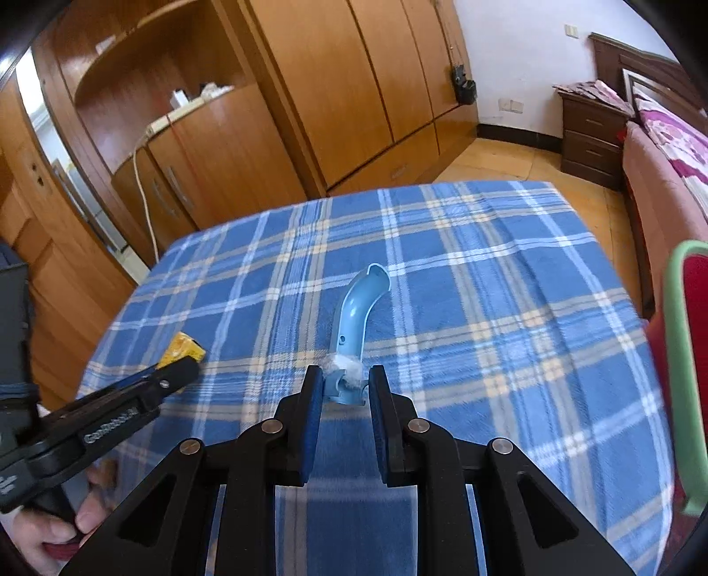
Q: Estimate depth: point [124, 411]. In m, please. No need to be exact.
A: 0.08 m or so.
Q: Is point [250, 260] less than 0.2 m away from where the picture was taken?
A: No.
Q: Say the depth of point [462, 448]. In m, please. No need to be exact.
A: Its depth is about 0.07 m.
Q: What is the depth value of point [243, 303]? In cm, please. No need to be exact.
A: It's about 23 cm away.
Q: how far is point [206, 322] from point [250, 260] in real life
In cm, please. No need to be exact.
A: Somewhere around 8 cm.
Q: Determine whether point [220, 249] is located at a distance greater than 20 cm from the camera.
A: Yes.
